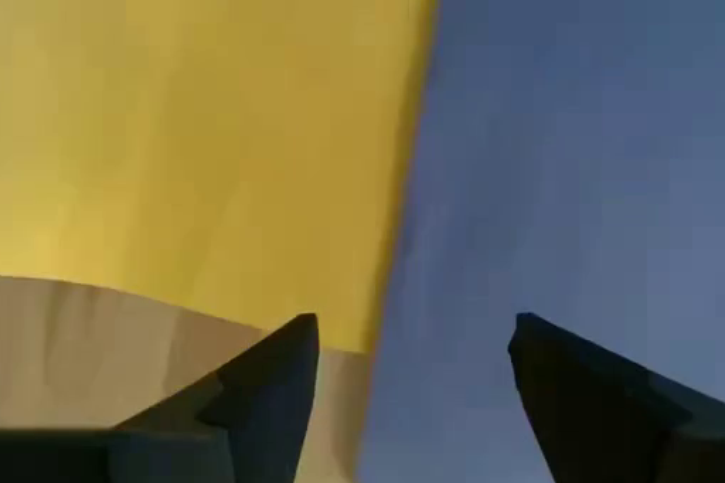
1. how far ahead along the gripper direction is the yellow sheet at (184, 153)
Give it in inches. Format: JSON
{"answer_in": 2.0}
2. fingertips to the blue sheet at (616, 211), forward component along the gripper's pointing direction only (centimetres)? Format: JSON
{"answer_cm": 4.8}
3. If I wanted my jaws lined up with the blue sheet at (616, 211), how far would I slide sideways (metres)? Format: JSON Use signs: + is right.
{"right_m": 0.067}
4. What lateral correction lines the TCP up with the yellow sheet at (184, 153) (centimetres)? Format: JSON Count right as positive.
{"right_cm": -7.1}
